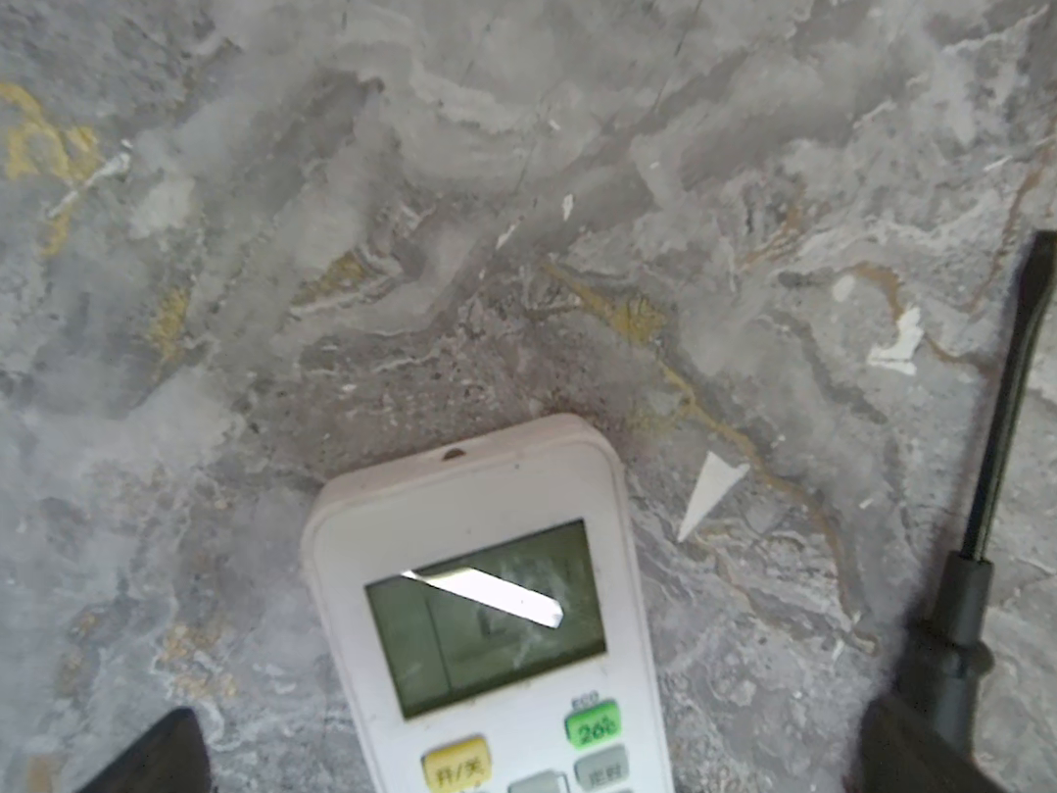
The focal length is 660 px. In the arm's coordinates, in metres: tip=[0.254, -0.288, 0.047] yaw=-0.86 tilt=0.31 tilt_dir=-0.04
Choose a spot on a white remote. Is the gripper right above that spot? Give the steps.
White remote: pixel (493, 674)
Spot straight below the gripper: (494, 641)
Error right in the picture ≈ -0.001 m
Error up in the picture ≈ -0.007 m
Picture right, in the arm's axes = (cos(yaw), sin(yaw)) = (cos(-0.86), sin(-0.86)) = (0.652, -0.758)
Picture up, in the arm's axes = (-sin(yaw), cos(yaw)) = (0.758, 0.652)
Move = error right × picture right + error up × picture up = -0.001 × (0.652, -0.758) + (-0.007) × (0.758, 0.652) = (-0.006, -0.004) m
New position = tip + move = (0.254, -0.288) + (-0.006, -0.004) = (0.248, -0.292) m
Distance to move = √((-0.006)² + (-0.004)²) = 0.007 m
Lined up (within 0.02 m)? 0.007 < 0.02, so yes
